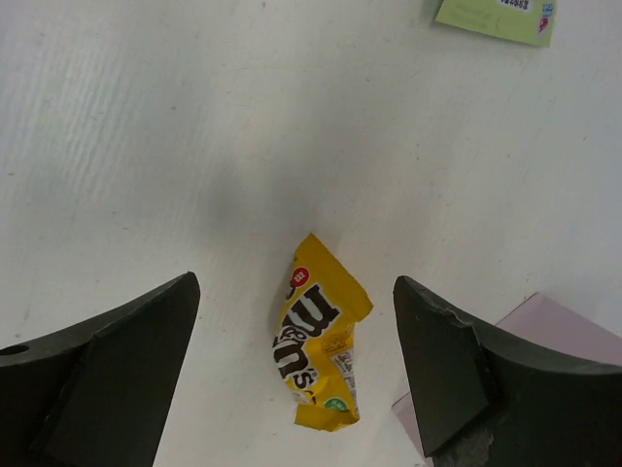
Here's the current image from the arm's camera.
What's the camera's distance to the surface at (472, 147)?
about 9.9 inches

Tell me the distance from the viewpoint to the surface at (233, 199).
about 8.7 inches

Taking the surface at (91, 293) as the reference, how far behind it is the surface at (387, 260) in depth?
about 1.7 inches

